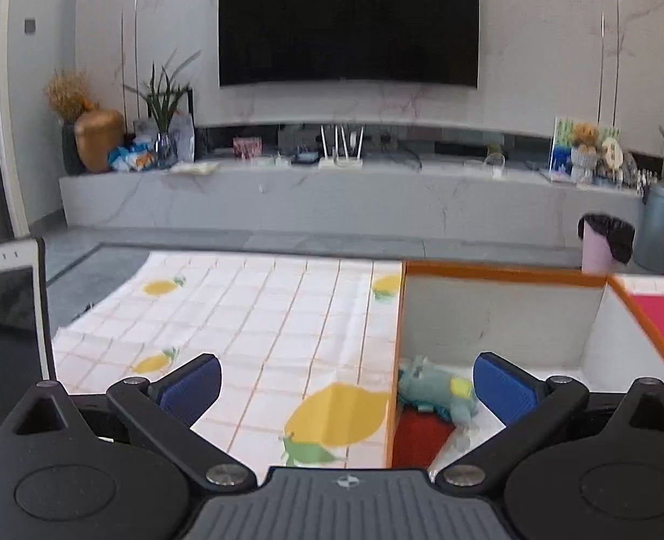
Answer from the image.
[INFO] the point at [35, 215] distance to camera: 1.97 metres
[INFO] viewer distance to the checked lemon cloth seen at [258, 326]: 0.48 metres
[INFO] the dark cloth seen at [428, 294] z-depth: dark cloth not found
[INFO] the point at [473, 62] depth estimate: 1.55 metres
